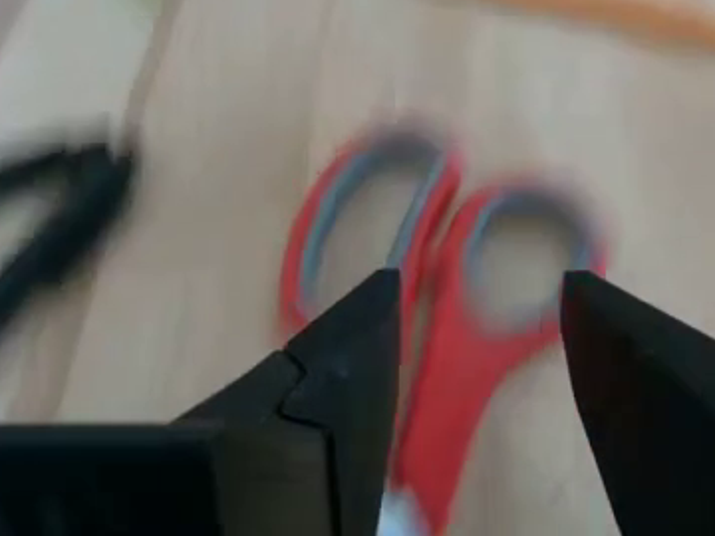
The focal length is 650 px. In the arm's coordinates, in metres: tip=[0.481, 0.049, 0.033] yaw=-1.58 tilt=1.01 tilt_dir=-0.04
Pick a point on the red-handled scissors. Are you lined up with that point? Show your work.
Red-handled scissors: pixel (475, 352)
Going straight down, the gripper lands at: (457, 381)
Gap right in the image ~ 0.005 m
Gap up in the image ~ 0.007 m
Image right, in the arm's axes = (cos(yaw), sin(yaw)) = (cos(-1.58), sin(-1.58)) = (-0.009, -1.000)
Image up, in the arm's axes = (-sin(yaw), cos(yaw)) = (1.000, -0.009)
Move = gap right * image right + gap up * image up = 0.005 * (-0.009, -1.000) + 0.007 * (1.000, -0.009) = (0.007, -0.005) m
New position = tip + move = (0.481, 0.049) + (0.007, -0.005) = (0.488, 0.044) m
Length of the move = sqrt(0.007**2 + (-0.005)**2) = 0.009 m
Lined up (within 0.02 m)? 0.009 < 0.02, so yes
